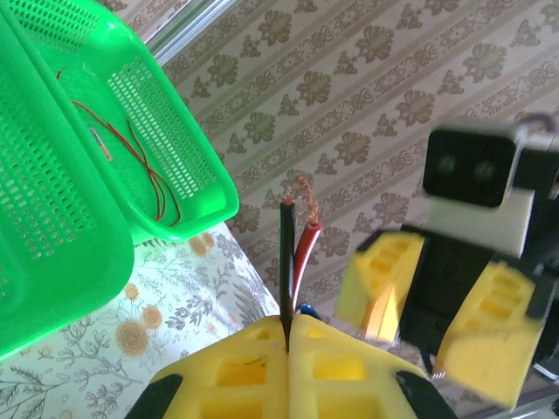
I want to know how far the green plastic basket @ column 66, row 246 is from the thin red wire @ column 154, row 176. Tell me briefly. 0.263 m or so.
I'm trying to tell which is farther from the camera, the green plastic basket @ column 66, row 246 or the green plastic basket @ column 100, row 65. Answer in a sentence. The green plastic basket @ column 100, row 65 is the more distant one.
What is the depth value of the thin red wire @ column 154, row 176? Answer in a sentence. That's 0.544 m.
